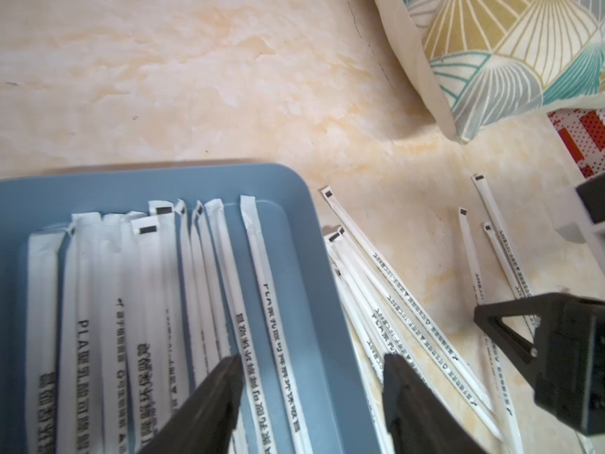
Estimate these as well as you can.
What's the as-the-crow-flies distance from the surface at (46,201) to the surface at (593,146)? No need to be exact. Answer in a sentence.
In the real scene, the surface at (46,201) and the surface at (593,146) are separated by 710 millimeters, point to point.

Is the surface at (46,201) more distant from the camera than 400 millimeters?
No

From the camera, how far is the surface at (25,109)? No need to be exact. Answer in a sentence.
Relative to the camera, the surface at (25,109) sits at a depth of 180 millimeters.

